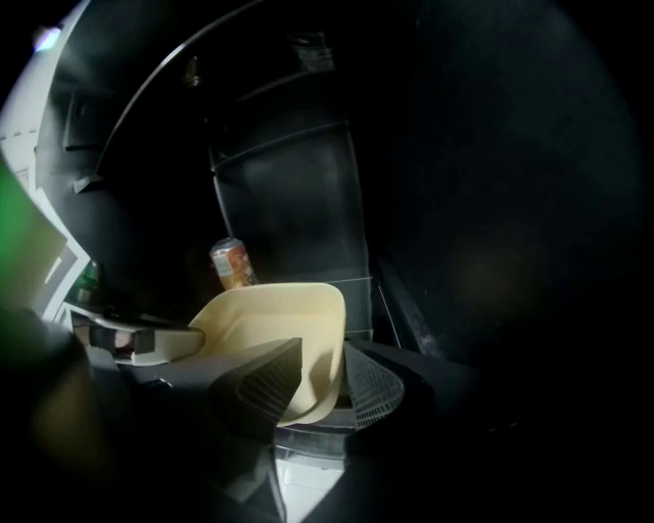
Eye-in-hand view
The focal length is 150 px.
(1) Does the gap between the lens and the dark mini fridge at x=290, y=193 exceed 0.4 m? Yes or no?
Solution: No.
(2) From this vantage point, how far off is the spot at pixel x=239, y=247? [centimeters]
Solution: 25.9 cm.
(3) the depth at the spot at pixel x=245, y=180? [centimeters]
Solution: 31.8 cm.
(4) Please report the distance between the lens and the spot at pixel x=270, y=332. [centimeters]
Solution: 14.6 cm.
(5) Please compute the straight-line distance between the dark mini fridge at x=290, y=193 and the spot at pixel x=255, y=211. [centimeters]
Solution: 9.8 cm.
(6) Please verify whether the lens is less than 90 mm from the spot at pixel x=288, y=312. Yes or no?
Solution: No.
